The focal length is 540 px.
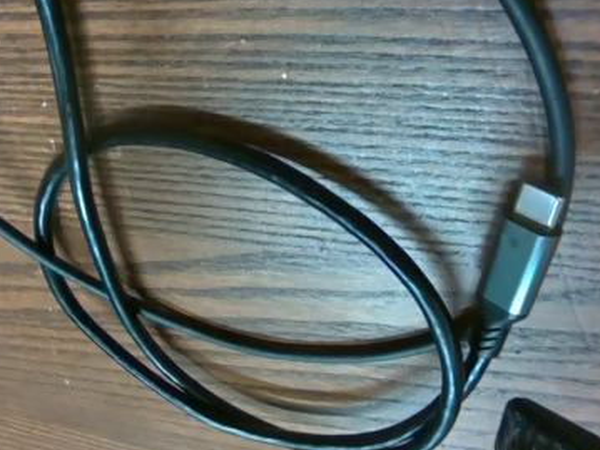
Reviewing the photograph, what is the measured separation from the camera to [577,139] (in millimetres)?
103

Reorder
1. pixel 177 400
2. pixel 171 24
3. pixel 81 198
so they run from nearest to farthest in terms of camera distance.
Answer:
pixel 171 24, pixel 81 198, pixel 177 400

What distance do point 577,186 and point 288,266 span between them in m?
0.065

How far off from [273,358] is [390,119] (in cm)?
8.7

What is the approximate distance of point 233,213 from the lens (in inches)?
5.20

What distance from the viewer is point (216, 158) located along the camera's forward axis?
0.382 feet

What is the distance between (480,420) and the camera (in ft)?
0.525

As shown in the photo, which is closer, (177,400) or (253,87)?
(253,87)

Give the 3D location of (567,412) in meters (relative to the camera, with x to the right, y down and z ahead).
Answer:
(0.069, 0.049, 0.149)

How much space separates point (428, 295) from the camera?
0.120 m

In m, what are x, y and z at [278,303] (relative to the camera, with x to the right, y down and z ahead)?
(-0.006, 0.021, 0.148)

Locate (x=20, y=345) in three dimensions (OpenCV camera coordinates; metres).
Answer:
(-0.108, 0.047, 0.198)

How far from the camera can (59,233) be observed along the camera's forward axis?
5.95 inches

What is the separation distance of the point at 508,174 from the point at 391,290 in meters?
0.040

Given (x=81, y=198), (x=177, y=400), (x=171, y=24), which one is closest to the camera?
(x=171, y=24)

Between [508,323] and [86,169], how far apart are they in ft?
0.331

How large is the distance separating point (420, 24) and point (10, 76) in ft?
0.301

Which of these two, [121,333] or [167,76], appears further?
[121,333]

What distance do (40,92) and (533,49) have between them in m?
0.103

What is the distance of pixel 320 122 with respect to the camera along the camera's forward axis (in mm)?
112

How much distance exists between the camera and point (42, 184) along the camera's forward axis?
0.135m

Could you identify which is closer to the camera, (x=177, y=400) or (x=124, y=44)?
(x=124, y=44)

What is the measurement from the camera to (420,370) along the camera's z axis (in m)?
0.152
